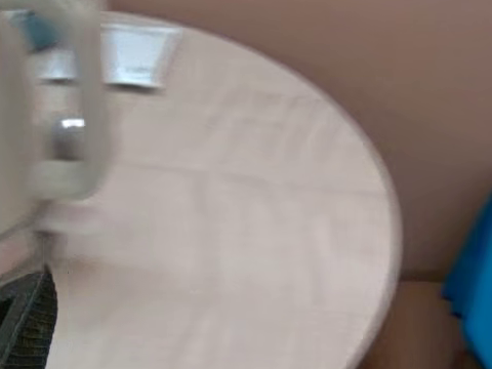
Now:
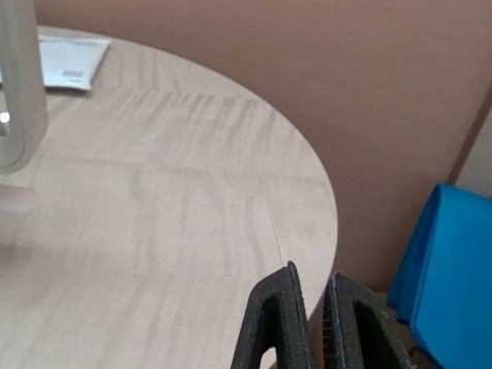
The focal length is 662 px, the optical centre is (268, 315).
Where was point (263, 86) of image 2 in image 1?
[329, 74]
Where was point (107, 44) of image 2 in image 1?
[175, 34]
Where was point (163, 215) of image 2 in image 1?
[224, 230]
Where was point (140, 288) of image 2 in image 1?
[200, 310]
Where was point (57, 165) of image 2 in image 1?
[123, 172]
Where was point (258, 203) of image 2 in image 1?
[318, 219]
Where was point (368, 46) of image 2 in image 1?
[440, 36]
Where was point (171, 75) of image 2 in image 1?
[237, 72]
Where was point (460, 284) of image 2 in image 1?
out of view
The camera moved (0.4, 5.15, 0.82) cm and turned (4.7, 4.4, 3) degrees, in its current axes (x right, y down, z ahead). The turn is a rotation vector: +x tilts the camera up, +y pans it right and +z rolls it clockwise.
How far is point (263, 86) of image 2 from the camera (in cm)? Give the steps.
In image 1: (329, 74)
Lens distortion: small
With the camera's turn undone = (329, 74) rotated by (-4.7, -4.4, -3) degrees = (266, 133)
Shift in y = 133 - 86 = 47 px
Pixels from centre = 133 - 315 = -182 px
Depth = (focal length * move down - pixels from centre * move ahead) / shift = (662 * 5.15 - (-182) * 0.82) / 47 = (3409.3 - (-149.24)) / 47 = 3558.54 / 47 = 75.7 cm
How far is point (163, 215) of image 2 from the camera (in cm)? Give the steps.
In image 1: (224, 230)
Lens distortion: small
With the camera's turn undone = (224, 230) rotated by (-4.7, -4.4, -3) degrees = (170, 288)
Shift in y = 288 - 215 = 73 px
Pixels from centre = 288 - 315 = -27 px
Depth = (focal length * move down - pixels from centre * move ahead) / shift = (662 * 5.15 - (-27) * 0.82) / 73 = (3409.3 - (-22.14)) / 73 = 3431.44 / 73 = 47.0 cm
